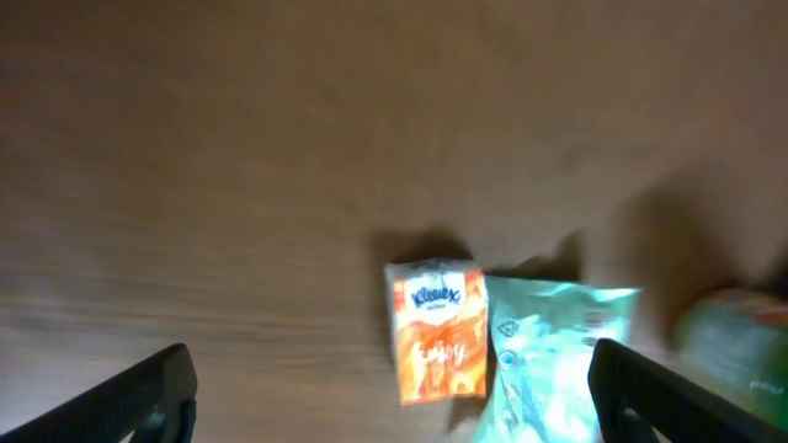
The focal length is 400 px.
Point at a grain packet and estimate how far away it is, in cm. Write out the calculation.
Location: (436, 287)
Edge pixels: (433, 258), (447, 397)
Span in the image = sqrt((447 - 433)**2 + (397 - 258)**2) = 140 px
True span ~ 7.7 cm
Distance from the camera = focal length * true span / span in the image = 400 * 7.7 / 140 = 22.0 cm
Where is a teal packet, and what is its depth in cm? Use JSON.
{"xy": [550, 315], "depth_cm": 21.8}
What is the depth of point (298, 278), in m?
0.229
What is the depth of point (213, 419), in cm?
24.2
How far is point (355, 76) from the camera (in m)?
0.209
